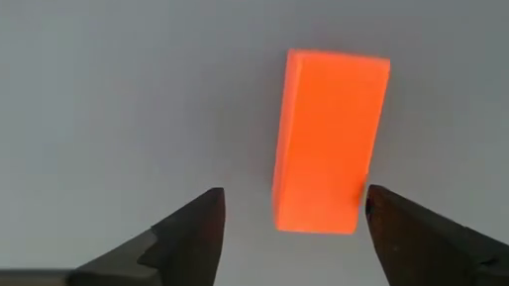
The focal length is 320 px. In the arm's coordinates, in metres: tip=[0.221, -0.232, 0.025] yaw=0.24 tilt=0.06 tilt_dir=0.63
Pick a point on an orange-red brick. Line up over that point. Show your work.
Orange-red brick: pixel (331, 142)
Spot straight below the gripper: (291, 192)
Error right in the image ≈ 0.013 m
Error up in the image ≈ 0.020 m
Image right, in the arm's axes = (cos(yaw), sin(yaw)) = (cos(0.24), sin(0.24)) = (0.971, 0.238)
Image up, in the arm's axes = (-sin(yaw), cos(yaw)) = (-0.238, 0.971)
Move = error right · image right + error up · image up = 0.013 · (0.971, 0.238) + 0.020 · (-0.238, 0.971) = (0.008, 0.023) m
Target = tip + move = (0.221, -0.232) + (0.008, 0.023) = (0.229, -0.209) m
Length of the move = √(0.008² + 0.023²) = 0.024 m
Lined up before moving (within 0.02 m)? 0.024 ≥ 0.02, so no
